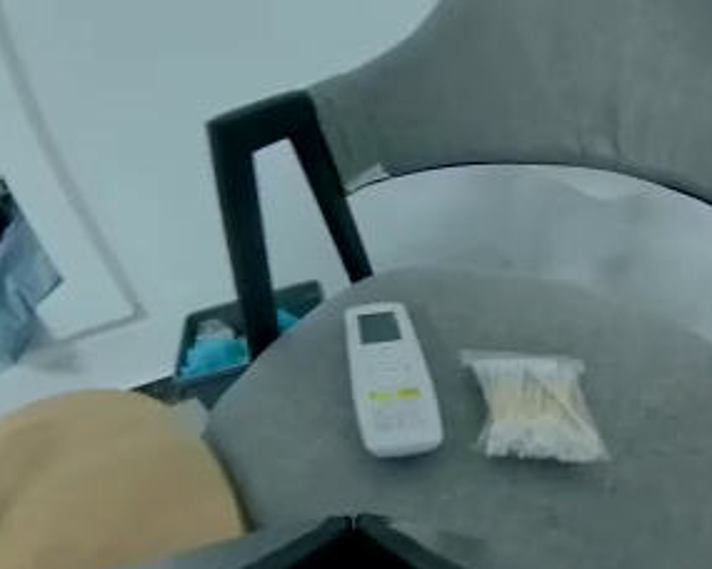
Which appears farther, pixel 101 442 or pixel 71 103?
pixel 71 103

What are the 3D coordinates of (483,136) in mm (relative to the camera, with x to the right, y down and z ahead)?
(140, -167, 403)

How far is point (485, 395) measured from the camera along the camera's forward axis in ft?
0.783

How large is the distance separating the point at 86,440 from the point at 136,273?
493mm

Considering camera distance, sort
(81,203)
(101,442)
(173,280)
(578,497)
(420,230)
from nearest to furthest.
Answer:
(578,497), (101,442), (81,203), (173,280), (420,230)

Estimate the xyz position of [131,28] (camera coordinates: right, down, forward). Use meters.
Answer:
(-0.339, -0.399, 0.487)

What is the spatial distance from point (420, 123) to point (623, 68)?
21.8 cm

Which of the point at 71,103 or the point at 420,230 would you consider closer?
the point at 71,103

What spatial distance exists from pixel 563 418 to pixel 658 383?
0.390 feet

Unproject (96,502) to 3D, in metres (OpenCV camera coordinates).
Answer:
(-0.183, 0.148, 0.209)

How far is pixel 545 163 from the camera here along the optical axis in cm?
40.3

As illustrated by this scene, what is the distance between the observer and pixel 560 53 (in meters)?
0.342

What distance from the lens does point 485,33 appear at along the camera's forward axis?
356mm

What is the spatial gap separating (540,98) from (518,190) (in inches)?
19.41

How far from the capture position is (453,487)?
0.643 ft

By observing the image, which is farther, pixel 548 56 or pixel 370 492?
pixel 548 56

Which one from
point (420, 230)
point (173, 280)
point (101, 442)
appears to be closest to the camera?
point (101, 442)

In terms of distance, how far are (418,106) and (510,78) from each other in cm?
10.4

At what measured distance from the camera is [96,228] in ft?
2.022

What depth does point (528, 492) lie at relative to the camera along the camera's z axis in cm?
18.6

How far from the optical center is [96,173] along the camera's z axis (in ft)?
1.881

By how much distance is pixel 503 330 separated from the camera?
12.12 inches

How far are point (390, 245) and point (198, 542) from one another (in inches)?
27.49
